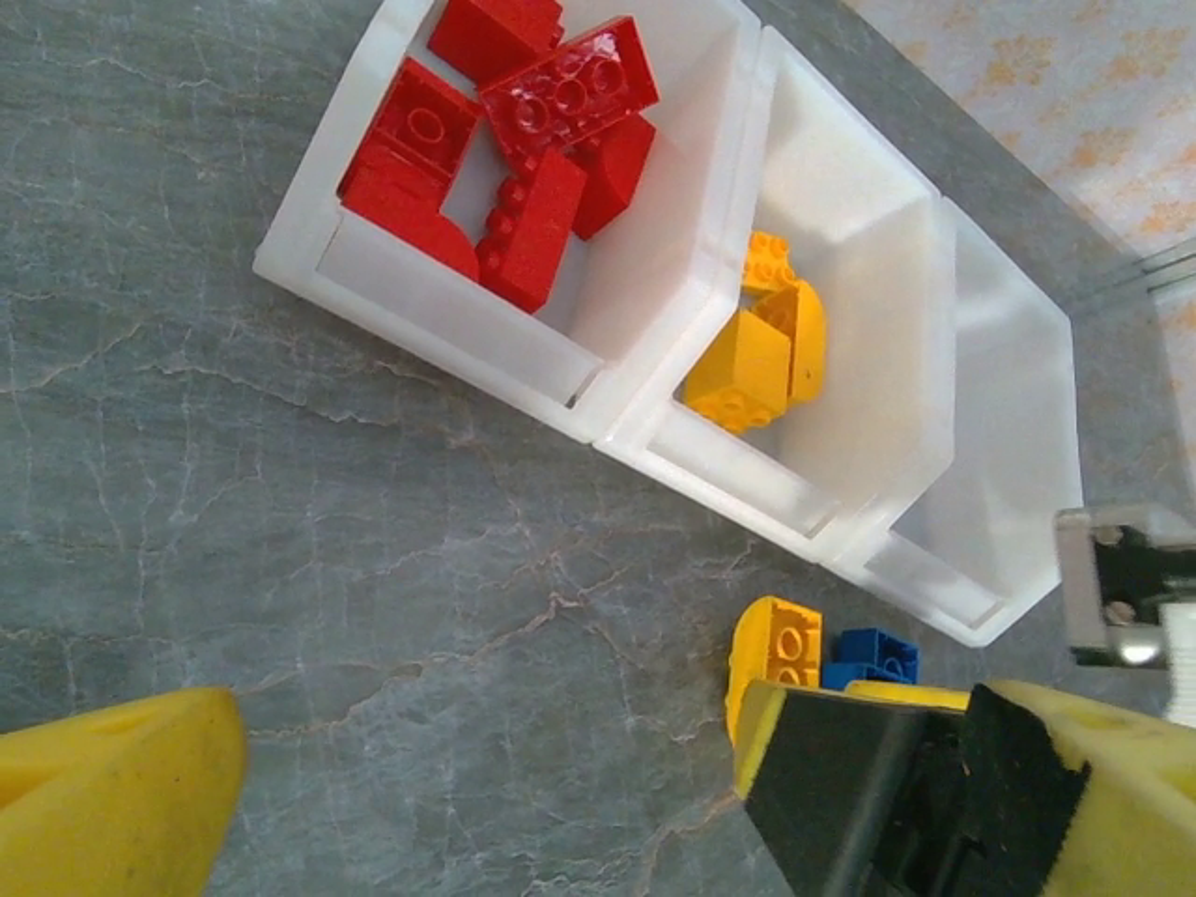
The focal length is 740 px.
The span of the small red lego near (x=591, y=83) along its longest direction is 62 mm.
The Euclidean distance from the small red lego near (x=591, y=83) to the blue lego near (x=862, y=645) measures 263 mm.
In this image, the depth of the blue lego near (x=862, y=645) is roughly 330 mm.
